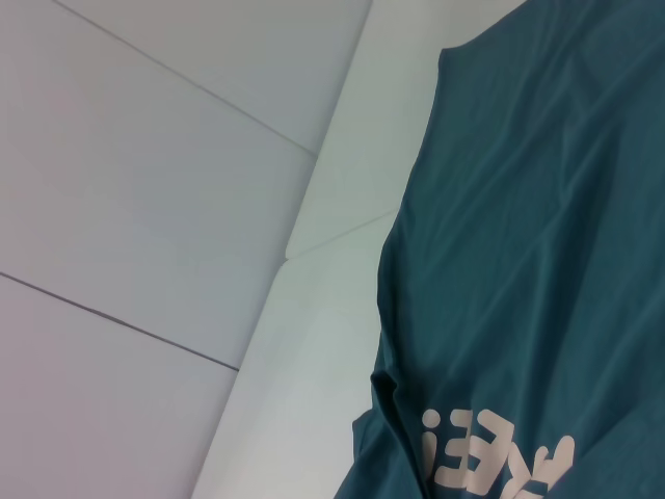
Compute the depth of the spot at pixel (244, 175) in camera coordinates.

approximately 1053 mm

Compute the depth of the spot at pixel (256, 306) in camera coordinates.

approximately 1017 mm

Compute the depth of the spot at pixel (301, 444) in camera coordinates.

approximately 675 mm

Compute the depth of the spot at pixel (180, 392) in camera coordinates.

approximately 938 mm

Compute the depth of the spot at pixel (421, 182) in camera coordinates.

approximately 683 mm

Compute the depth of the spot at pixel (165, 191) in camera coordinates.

approximately 982 mm

